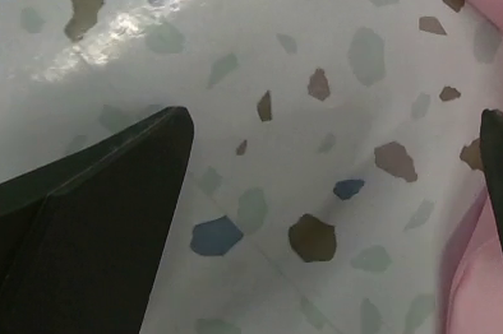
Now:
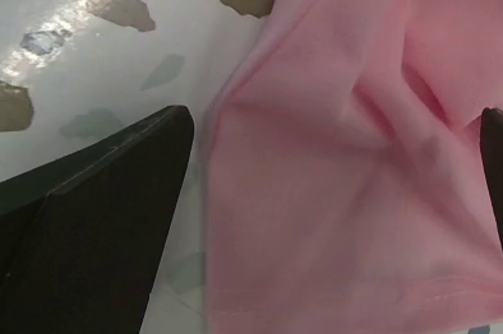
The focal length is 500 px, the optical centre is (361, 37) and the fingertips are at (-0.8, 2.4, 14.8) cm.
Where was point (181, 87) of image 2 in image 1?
[430, 228]
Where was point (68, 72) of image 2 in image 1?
[359, 214]
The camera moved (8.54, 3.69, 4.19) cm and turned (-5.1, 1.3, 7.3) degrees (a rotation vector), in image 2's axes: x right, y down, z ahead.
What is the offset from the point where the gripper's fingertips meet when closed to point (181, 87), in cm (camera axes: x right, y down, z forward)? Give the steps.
In image 1: (430, 228)
Lens distortion: small
Corrected for the turn = (430, 228) rotated by (5.1, -1.3, -7.3) degrees = (437, 169)
Shift in x = 437 - 181 = 256 px
Pixels from centre = 437 - 361 = 76 px
Depth = (focal length * move right - pixels from centre * move ahead) / shift = (500 * 8.54 - 76 * 4.19) / 256 = (4270 - 318.44) / 256 = 3951.56 / 256 = 15.4 cm
Right of the camera = (x - centre x) * depth / focal length = (181 - 361) * 15.4 / 500 = -5.5 cm
Down from the camera = (y - centre y) * depth / focal length = (87 - 37) * 15.4 / 500 = 1.5 cm
Offset = (right, down, depth) - fingertips = (-5.5, 1.5, 15.4) - (-0.8, 2.4, 14.8) = (-4.7, -0.9, 0.6) cm
If I closed now, would that point be between the fingertips? maybe
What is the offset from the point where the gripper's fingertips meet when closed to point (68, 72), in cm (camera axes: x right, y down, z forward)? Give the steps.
In image 1: (359, 214)
Lens distortion: small
Corrected for the turn = (359, 214) rotated by (5.1, -1.3, -7.3) degrees = (367, 165)
Shift in x = 367 - 68 = 299 px
Pixels from centre = 367 - 361 = 6 px
Depth = (focal length * move right - pixels from centre * move ahead) / shift = (500 * 8.54 - 6 * 4.19) / 299 = (4270 - 25.14) / 299 = 4244.86 / 299 = 14.2 cm
Right of the camera = (x - centre x) * depth / focal length = (68 - 361) * 14.2 / 500 = -8.3 cm
Down from the camera = (y - centre y) * depth / focal length = (72 - 37) * 14.2 / 500 = 1.0 cm
Offset = (right, down, depth) - fingertips = (-8.3, 1.0, 14.2) - (-0.8, 2.4, 14.8) = (-7.5, -1.4, -0.6) cm
If I closed now, would that point be between the fingertips? no
